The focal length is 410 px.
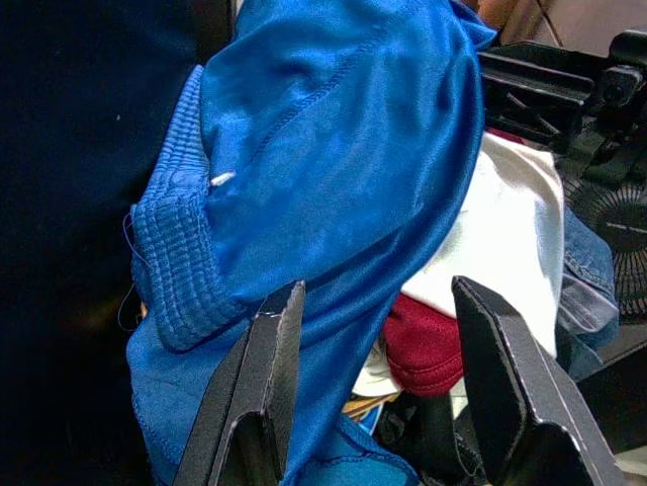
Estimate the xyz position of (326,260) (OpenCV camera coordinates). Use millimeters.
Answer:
(1, 7, 168)

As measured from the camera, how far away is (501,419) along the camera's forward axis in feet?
0.241

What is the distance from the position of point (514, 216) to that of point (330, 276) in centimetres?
11.6

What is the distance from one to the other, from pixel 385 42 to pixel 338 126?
43 millimetres

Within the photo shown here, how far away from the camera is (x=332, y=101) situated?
184mm

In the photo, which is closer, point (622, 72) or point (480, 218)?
point (622, 72)

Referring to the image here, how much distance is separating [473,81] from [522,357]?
138mm

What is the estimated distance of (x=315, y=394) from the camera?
182 millimetres

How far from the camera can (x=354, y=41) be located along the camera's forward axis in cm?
18.7

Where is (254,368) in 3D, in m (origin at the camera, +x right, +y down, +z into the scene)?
(-0.013, 0.023, 0.078)

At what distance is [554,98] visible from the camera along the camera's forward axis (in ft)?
0.602

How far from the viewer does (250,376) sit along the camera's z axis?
0.076 metres

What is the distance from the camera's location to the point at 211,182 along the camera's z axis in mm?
196

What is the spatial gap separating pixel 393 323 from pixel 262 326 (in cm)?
11.2

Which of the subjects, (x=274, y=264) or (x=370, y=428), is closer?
(x=274, y=264)

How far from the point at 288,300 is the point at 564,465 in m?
0.061

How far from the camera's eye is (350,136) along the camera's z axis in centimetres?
17.6

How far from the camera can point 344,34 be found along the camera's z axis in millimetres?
190

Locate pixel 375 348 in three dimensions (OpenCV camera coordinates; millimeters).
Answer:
(25, 50, 196)

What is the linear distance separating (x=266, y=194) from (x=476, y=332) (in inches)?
4.41
